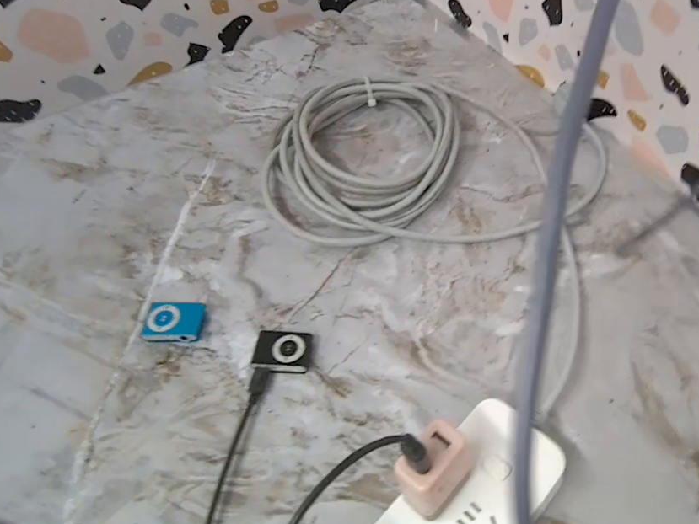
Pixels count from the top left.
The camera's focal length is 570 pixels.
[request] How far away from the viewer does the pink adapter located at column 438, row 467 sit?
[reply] 31.5 cm or so.
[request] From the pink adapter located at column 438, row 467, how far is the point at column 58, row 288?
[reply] Just about 36.0 cm.
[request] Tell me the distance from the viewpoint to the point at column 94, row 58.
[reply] Around 74.8 cm.
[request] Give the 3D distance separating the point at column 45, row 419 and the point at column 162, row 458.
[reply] My estimate is 8.9 cm.
